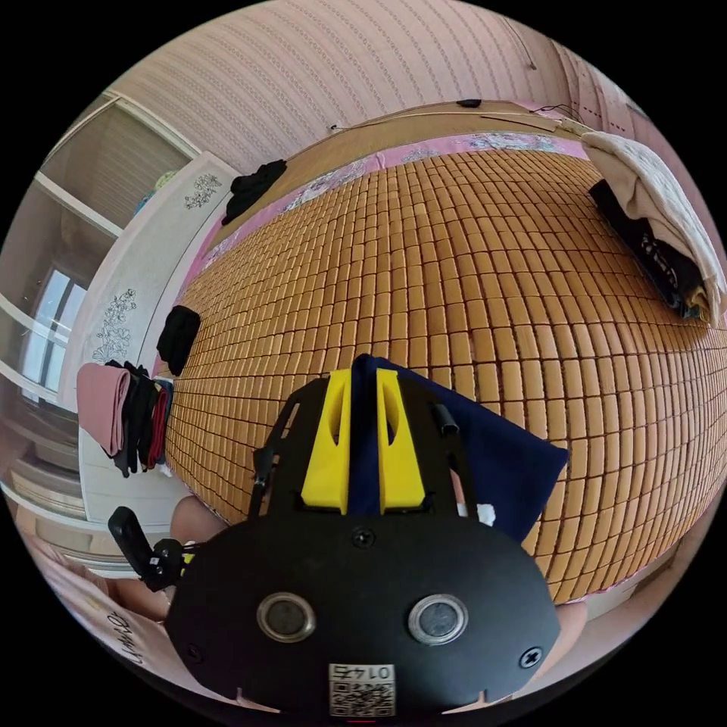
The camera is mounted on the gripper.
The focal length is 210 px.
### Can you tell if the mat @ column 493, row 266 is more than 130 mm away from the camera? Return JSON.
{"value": true}

